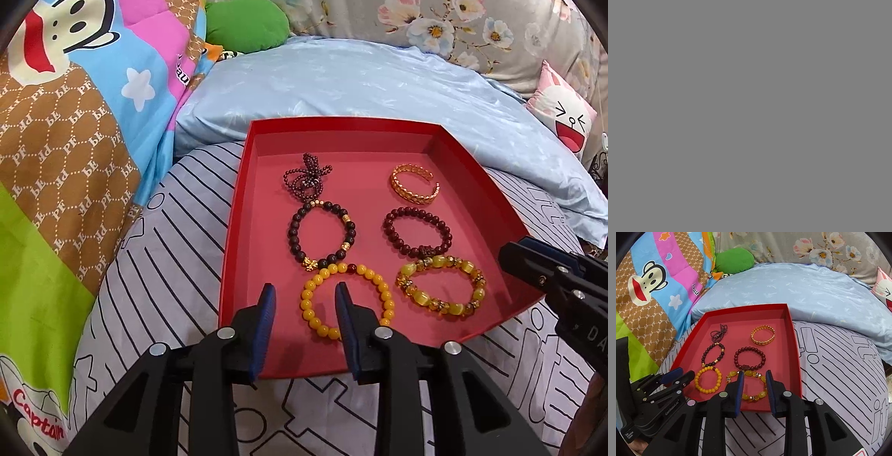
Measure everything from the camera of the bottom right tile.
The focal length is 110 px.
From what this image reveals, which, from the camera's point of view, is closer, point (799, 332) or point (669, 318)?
point (799, 332)

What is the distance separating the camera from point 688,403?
2.45 inches

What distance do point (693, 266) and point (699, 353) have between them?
467 millimetres

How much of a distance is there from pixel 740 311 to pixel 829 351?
0.25 m

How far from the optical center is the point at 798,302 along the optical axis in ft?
0.88

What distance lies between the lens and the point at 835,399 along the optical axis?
5.07 inches

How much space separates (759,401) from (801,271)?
0.76 metres

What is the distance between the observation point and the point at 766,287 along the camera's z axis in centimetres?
37.0

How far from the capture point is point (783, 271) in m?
0.54

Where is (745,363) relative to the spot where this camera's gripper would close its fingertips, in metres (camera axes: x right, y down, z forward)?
(-0.020, -0.006, 0.082)

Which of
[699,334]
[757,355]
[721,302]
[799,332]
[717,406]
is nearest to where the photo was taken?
[717,406]

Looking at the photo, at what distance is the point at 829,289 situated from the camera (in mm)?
319

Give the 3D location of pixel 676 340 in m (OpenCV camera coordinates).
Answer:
(-0.295, -0.030, 0.322)

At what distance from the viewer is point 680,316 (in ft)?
1.09

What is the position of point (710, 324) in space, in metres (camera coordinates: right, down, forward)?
(-0.143, -0.076, 0.318)

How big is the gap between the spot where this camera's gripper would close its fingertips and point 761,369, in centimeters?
6.7

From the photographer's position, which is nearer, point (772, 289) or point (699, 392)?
point (699, 392)

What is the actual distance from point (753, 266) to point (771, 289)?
2.096 ft

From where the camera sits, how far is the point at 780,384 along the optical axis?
0.306ft

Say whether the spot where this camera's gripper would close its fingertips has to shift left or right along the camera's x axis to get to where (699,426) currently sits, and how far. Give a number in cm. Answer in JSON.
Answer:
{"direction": "left", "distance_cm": 4.2}

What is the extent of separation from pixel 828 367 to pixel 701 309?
438 mm

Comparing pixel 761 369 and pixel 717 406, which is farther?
pixel 761 369

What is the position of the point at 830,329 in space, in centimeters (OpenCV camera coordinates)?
(20.1, -4.9, 22.7)

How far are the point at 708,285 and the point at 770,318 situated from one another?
1.570 ft

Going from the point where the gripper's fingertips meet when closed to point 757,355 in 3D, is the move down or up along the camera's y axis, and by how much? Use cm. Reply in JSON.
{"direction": "up", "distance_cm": 2.1}

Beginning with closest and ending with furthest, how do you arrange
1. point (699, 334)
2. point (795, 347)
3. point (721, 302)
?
point (795, 347) < point (699, 334) < point (721, 302)

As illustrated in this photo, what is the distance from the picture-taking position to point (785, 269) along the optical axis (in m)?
0.59
